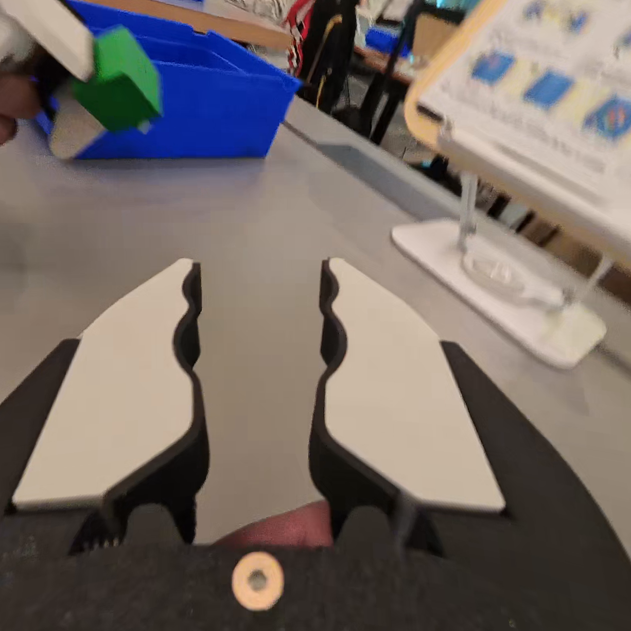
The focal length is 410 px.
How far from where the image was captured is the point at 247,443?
0.230 m

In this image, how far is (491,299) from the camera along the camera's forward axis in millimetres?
470

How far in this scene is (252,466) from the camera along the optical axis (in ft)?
0.727

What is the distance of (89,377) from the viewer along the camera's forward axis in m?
0.077

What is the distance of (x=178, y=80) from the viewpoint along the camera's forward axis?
0.383 m

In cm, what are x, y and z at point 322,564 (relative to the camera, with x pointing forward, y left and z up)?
(5.3, 0.0, -3.0)

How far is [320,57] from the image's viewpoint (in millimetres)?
1438

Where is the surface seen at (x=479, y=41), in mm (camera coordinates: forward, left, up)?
(416, -156, 269)

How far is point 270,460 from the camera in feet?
0.749

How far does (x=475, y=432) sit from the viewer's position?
0.078 meters

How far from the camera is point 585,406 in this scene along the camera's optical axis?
38.9 centimetres

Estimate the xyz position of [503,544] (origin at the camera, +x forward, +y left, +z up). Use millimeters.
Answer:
(62, -25, -31)
